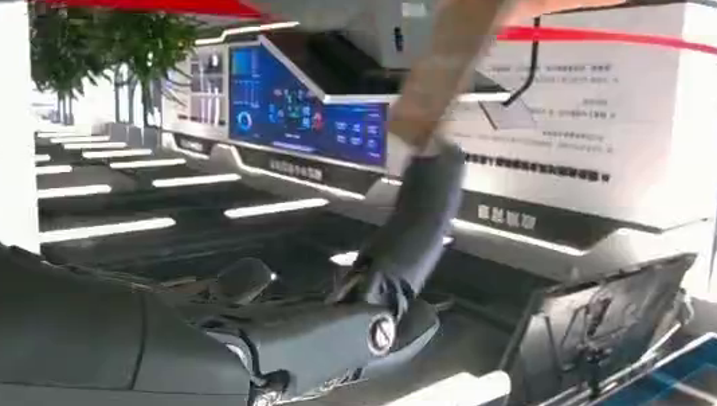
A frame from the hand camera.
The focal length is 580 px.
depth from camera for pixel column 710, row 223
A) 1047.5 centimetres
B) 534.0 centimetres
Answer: B) 534.0 centimetres
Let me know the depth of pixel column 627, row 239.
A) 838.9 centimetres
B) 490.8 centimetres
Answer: B) 490.8 centimetres
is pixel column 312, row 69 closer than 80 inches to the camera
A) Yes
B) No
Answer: A) Yes
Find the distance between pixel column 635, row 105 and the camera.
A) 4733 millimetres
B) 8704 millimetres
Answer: A) 4733 millimetres
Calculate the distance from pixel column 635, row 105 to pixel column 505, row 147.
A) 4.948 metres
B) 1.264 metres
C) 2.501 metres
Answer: B) 1.264 metres
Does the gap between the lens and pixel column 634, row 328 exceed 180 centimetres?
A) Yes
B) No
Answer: A) Yes
